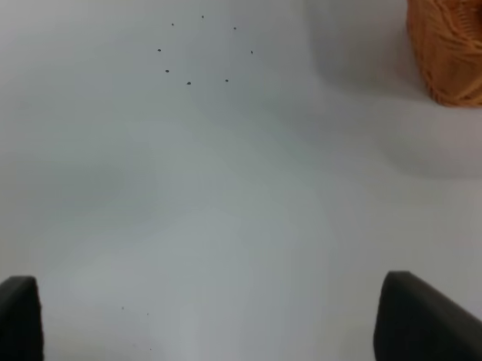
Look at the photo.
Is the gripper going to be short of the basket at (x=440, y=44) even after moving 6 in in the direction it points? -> Yep
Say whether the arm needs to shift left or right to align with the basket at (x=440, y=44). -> Right
